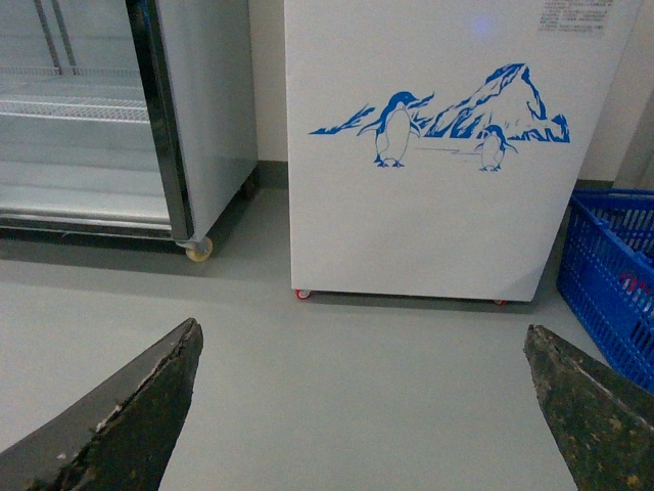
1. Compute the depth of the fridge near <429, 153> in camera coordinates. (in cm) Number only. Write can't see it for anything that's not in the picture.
67
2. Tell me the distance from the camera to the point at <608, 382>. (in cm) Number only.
8
